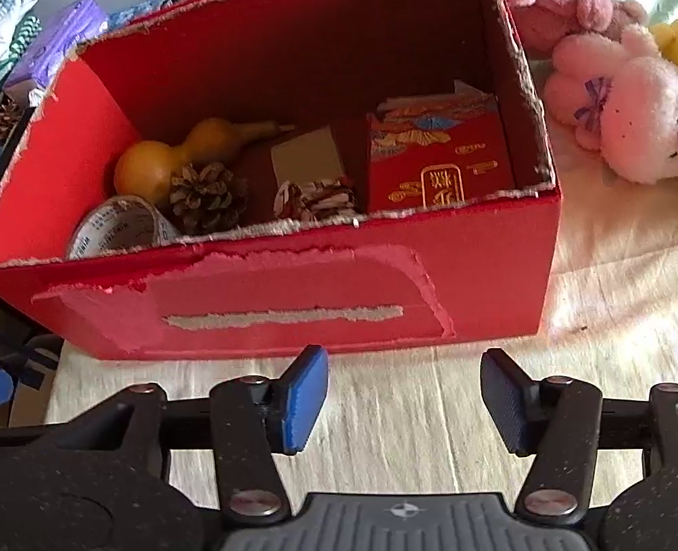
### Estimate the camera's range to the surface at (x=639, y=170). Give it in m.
around 0.26 m

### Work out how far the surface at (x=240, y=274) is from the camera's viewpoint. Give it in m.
around 0.21 m

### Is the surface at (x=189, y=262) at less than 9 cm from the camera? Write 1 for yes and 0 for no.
0

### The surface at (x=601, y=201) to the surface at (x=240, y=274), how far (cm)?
around 23 cm

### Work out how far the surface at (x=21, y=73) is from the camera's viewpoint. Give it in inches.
around 21 in

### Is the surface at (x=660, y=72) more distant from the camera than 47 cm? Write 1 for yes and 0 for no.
0

